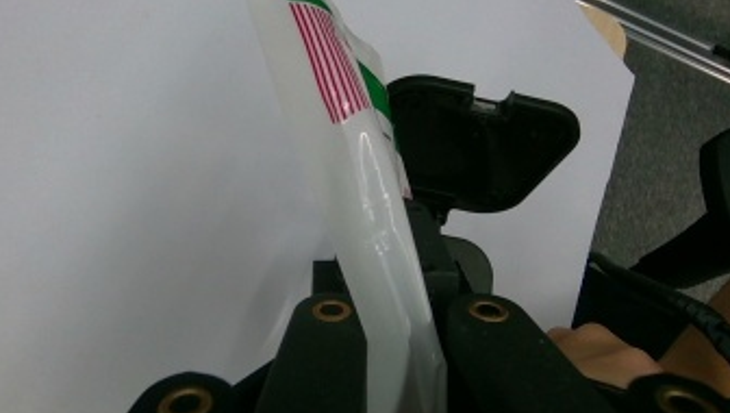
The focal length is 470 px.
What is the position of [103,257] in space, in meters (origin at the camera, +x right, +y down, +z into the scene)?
(-0.160, 0.031, 0.277)

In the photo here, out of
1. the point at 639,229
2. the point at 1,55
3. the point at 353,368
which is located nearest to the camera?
the point at 353,368

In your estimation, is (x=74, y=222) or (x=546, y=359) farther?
(x=74, y=222)

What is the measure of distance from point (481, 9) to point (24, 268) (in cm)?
36.4

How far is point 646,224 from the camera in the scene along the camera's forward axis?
107.8cm

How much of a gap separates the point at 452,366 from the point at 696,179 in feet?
4.254

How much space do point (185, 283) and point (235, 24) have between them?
0.188 metres

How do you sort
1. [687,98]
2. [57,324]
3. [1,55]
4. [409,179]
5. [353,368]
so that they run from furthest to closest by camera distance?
[687,98] > [1,55] > [57,324] > [409,179] > [353,368]

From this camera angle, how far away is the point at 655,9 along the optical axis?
1250mm

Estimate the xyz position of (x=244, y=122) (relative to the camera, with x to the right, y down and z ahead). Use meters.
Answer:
(-0.082, -0.057, 0.315)

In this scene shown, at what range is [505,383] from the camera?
0.062m

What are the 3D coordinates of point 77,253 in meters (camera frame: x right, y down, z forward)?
(-0.176, 0.029, 0.275)

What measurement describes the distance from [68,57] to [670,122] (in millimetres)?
1266

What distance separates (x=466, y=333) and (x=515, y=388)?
1.3 cm

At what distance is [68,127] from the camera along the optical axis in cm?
29.7

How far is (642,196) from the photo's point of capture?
1096mm

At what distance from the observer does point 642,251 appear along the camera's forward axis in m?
1.060

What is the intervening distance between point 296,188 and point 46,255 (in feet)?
0.517

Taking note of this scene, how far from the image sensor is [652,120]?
1.157 m

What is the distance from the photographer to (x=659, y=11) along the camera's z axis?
1.250 meters

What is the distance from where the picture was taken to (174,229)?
28.8 cm

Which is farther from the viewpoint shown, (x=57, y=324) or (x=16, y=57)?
(x=16, y=57)
